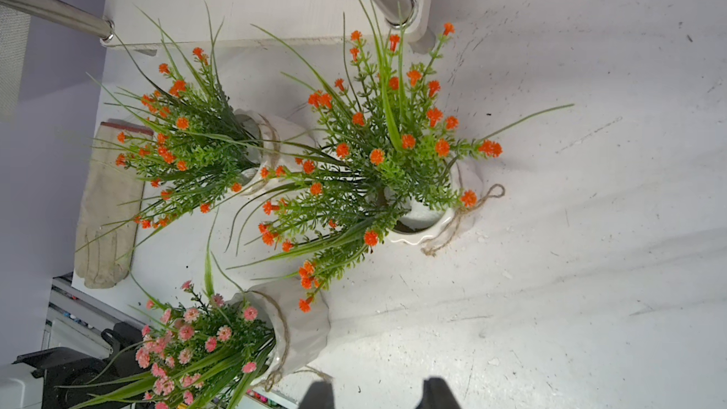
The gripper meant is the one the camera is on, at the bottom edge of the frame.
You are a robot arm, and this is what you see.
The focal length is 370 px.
Is the white pot @ (419, 220) on the gripper's line, within 4.6 cm? Write 1 for yes and 0 for no. 0
Is the white pot @ (419, 220) still farther away than 40 cm along the line the tool tip is pointing? Write 1 for yes and 0 for no. 0
